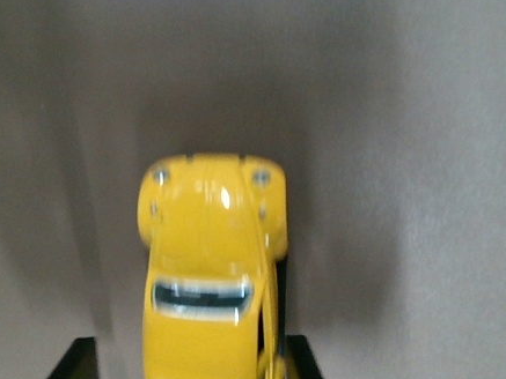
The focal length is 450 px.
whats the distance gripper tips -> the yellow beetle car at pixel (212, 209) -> I'd put it at 6.6 centimetres.
